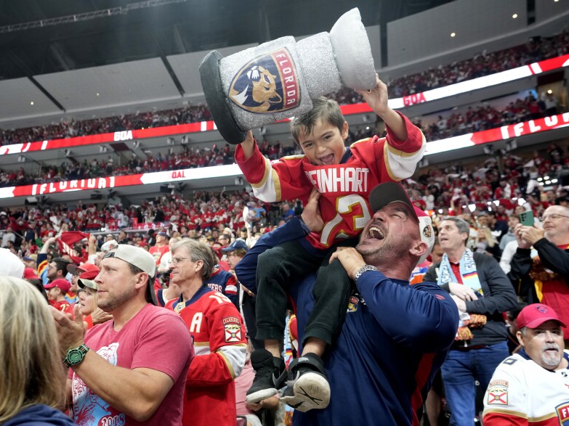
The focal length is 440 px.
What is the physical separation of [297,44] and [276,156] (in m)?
19.8

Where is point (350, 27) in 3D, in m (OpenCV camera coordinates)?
(0.22, -0.63, 1.47)

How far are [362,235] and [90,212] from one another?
73.8ft

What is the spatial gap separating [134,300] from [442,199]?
15.3 meters

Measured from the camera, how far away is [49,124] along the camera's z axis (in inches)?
1018

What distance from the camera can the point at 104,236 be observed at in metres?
15.4

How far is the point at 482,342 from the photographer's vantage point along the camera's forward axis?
10.5 ft

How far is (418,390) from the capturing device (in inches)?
65.2

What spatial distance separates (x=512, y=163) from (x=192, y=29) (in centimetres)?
1588

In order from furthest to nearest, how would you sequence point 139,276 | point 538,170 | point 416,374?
point 538,170
point 139,276
point 416,374

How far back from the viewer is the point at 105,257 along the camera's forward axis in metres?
2.32

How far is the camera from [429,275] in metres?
3.77

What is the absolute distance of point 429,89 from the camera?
803 inches

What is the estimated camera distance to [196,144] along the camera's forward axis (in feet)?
80.8

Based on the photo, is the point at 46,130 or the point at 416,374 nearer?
the point at 416,374

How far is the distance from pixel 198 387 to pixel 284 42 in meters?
1.93

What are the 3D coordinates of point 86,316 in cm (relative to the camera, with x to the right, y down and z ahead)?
(-137, 72, 300)

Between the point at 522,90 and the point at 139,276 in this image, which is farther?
the point at 522,90

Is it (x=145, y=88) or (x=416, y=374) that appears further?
(x=145, y=88)

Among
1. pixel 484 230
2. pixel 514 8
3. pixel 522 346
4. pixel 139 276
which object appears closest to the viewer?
pixel 139 276

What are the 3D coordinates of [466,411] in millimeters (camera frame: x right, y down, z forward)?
(1299, 1418, 3126)

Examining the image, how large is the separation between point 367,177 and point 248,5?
2059 centimetres

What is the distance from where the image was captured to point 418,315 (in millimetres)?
1486
